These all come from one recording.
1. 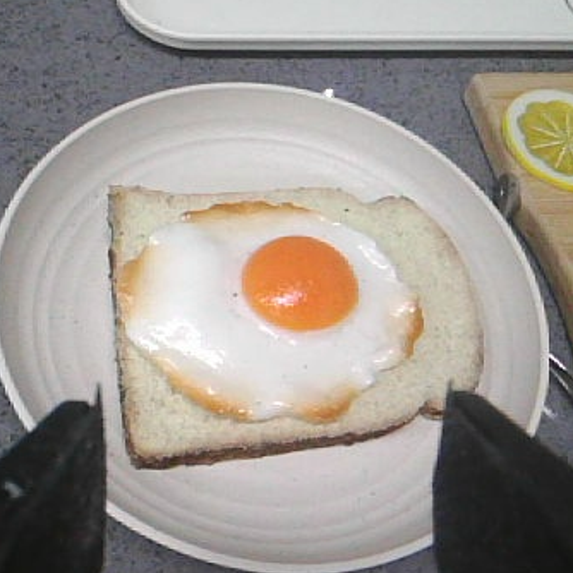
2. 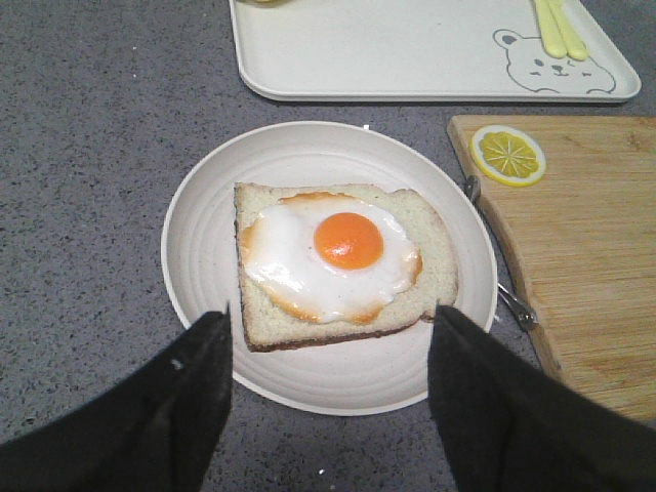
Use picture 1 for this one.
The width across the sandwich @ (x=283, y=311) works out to 0.135 m.
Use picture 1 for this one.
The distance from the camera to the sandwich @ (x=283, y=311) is 0.292 m.
